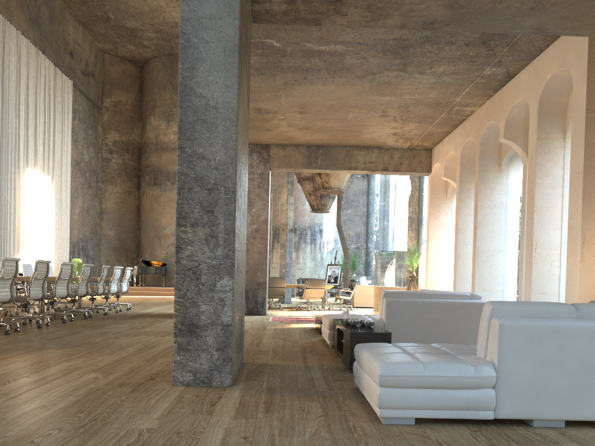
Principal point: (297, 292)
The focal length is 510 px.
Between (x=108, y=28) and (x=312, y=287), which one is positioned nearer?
(x=312, y=287)

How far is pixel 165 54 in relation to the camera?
80.8ft

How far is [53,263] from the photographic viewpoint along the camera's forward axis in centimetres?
1935

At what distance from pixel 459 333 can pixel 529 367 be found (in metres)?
3.37

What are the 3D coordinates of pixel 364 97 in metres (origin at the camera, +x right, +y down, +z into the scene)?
(1.09, -3.20, 8.38)

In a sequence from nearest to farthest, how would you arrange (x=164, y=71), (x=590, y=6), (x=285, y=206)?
(x=590, y=6), (x=285, y=206), (x=164, y=71)

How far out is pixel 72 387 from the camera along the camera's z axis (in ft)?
12.0

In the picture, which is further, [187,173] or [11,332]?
[11,332]

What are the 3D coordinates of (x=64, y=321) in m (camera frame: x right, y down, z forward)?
(-3.87, 0.49, 8.48)

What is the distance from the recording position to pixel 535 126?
266 inches

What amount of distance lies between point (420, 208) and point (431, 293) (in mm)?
18092

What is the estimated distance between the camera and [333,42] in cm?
648

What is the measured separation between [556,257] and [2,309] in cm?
926

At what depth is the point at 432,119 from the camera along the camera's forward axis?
9452 mm

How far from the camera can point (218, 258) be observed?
3818mm

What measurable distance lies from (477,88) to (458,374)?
21.1 feet

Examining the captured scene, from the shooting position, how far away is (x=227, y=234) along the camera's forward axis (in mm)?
3816

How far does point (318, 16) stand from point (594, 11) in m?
2.44

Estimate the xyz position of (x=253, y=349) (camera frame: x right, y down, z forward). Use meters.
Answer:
(-0.51, 0.67, 5.89)

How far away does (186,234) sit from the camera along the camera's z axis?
3807 millimetres

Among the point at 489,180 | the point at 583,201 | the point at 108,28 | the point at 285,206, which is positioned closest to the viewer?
the point at 583,201

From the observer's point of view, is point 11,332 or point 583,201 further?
point 11,332

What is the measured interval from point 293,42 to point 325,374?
14.5 feet
